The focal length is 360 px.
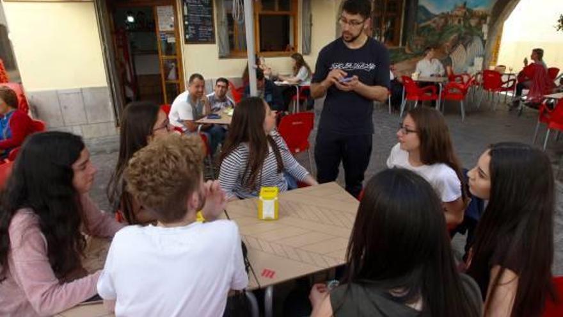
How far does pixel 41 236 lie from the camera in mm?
1357

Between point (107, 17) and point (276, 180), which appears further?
point (107, 17)

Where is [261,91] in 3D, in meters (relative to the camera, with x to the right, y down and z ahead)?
(-0.35, -1.21, 6.56)

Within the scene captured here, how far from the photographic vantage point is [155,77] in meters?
10.3

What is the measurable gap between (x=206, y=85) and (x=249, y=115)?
5294 mm

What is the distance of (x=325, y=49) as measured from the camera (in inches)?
111

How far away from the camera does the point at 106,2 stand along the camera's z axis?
632 centimetres

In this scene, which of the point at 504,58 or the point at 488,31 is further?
the point at 504,58

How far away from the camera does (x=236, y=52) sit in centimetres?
760

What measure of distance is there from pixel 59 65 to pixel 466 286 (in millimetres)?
6556

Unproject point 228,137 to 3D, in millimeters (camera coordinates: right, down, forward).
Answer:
(-356, -141, 2436)

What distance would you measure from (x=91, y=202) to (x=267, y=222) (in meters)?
0.91

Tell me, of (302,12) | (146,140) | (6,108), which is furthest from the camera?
(302,12)

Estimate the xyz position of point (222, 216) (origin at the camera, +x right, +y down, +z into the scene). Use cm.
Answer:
(-32, 31, 199)

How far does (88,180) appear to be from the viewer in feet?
5.17

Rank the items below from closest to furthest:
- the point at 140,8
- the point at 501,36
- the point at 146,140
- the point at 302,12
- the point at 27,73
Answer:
the point at 146,140
the point at 27,73
the point at 302,12
the point at 140,8
the point at 501,36

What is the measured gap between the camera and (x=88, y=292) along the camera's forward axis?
1.35 metres

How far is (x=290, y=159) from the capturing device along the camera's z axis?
8.63ft

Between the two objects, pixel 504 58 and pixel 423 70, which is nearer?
pixel 423 70

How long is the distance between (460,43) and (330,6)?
16.5ft

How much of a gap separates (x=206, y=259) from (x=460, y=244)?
101 inches

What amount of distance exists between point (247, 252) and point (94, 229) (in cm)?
82

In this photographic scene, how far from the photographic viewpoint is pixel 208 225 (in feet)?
3.80
